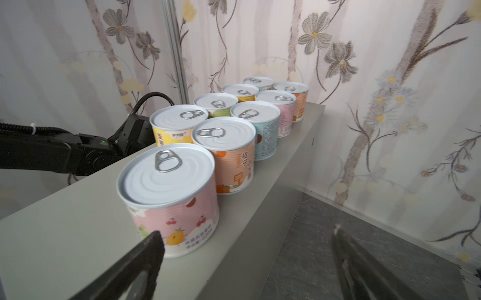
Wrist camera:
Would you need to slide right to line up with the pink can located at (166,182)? no
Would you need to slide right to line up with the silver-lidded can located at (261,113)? yes
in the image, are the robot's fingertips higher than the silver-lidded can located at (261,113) no
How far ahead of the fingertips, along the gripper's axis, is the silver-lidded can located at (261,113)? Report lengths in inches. 7.2
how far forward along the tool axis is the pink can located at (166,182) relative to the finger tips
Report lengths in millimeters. 46
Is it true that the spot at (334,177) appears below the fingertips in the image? no
